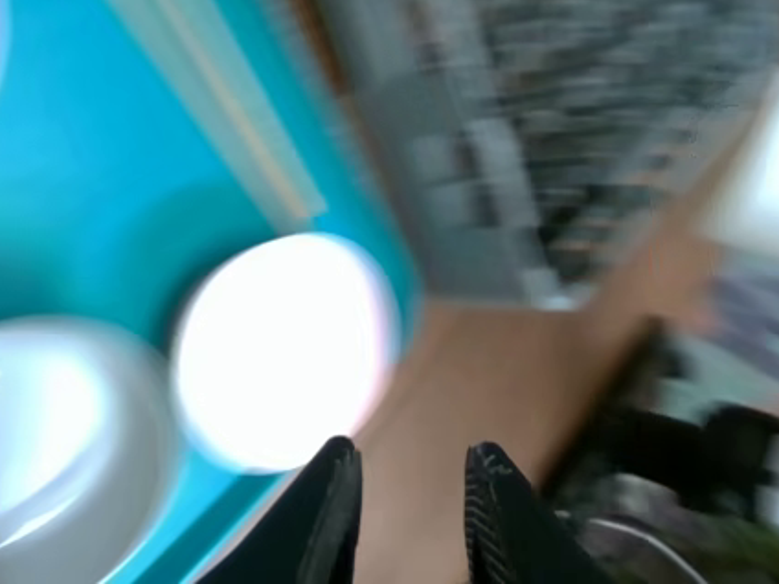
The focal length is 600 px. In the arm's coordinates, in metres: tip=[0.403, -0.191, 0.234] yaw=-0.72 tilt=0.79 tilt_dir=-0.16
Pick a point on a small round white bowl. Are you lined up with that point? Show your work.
Small round white bowl: pixel (2, 452)
Where the gripper would land if lowered straight down: (78, 297)
Offset right in the image ≈ -0.033 m
Offset up in the image ≈ -0.066 m
Image right, in the arm's axes = (cos(yaw), sin(yaw)) = (cos(-0.72), sin(-0.72)) = (0.752, -0.659)
Image up, in the arm's axes = (-sin(yaw), cos(yaw)) = (0.659, 0.752)
Move = offset right · image right + offset up · image up = -0.033 · (0.752, -0.659) + (-0.066) · (0.659, 0.752) = (-0.068, -0.028) m
New position = tip + move = (0.403, -0.191) + (-0.068, -0.028) = (0.335, -0.219) m
Length of the move = √((-0.068)² + (-0.028)²) = 0.074 m
Lined up (within 0.02 m)? 0.074 ≥ 0.02, so no
